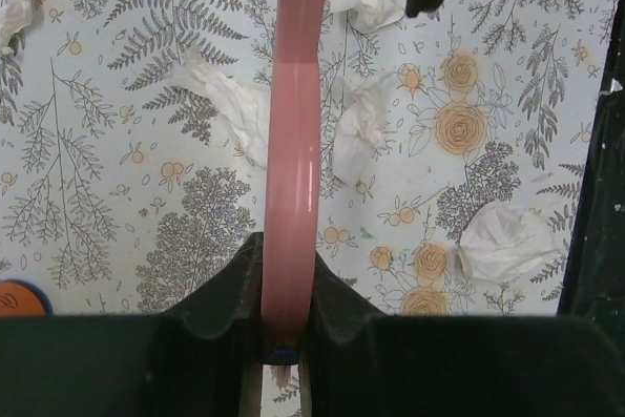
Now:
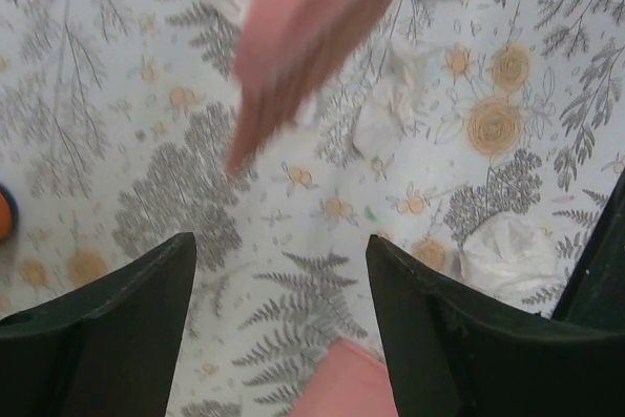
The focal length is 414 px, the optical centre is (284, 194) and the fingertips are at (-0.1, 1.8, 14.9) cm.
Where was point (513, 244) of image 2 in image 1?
[505, 230]
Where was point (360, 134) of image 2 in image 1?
[339, 165]
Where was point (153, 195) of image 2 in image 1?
[167, 263]
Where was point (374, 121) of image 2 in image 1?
[348, 150]
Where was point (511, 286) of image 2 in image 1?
[514, 270]
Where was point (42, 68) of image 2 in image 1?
[46, 175]
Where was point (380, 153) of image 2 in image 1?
[362, 177]
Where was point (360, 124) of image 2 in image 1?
[336, 155]
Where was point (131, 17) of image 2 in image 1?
[113, 111]
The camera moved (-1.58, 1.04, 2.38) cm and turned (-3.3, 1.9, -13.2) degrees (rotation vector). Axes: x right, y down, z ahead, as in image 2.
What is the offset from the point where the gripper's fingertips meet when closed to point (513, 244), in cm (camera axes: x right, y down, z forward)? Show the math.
Match in image 1: (505, 230)
Lens distortion: small
Without the rotation = (505, 230) rotated by (3.3, -1.9, 13.2) degrees = (475, 253)
Shift in x = 475 − 513 = -38 px
Pixels from centre = 475 − 284 = 191 px
Depth = (focal length × move right − pixels from centre × move ahead) / shift = (414 × (-1.58) − 191 × 2.38) / (-38) = (-654.12 − 454.58) / (-38) = -1108.7 / (-38) = 29.2 cm
Right of the camera ≈ 16.3 cm
Down from the camera ≈ 3.5 cm
From the fingertips = (right, down, depth) − fingertips = (16.3, 3.5, 29.2) − (-0.1, 1.8, 14.9) = (16.4, 1.7, 14.3) cm
If I closed now, would that point be between the fingertips? no
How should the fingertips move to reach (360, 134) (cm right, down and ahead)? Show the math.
Match in image 1: (339, 165)
Lens distortion: small
Without the rotation = (339, 165) rotated by (3.3, -1.9, 13.2) degrees = (333, 153)
Shift in x = 333 − 360 = -27 px
Pixels from centre = 333 − 284 = 49 px
Depth = (focal length × move right − pixels from centre × move ahead) / shift = (414 × (-1.58) − 49 × 2.38) / (-27) = (-654.12 − 116.62) / (-27) = -770.74 / (-27) = 28.5 cm
Right of the camera = (x − centre x) × depth / focal length = (360 − 284) × 28.5 / 414 = 5.2 cm
Down from the camera = (y − centre y) × depth / focal length = (134 − 194) × 28.5 / 414 = -4.1 cm
From the fingertips = (right, down, depth) − fingertips = (5.2, -4.1, 28.5) − (-0.1, 1.8, 14.9) = (5.3, -5.9, 13.6) cm
If I closed now, would that point be between the fingertips? no
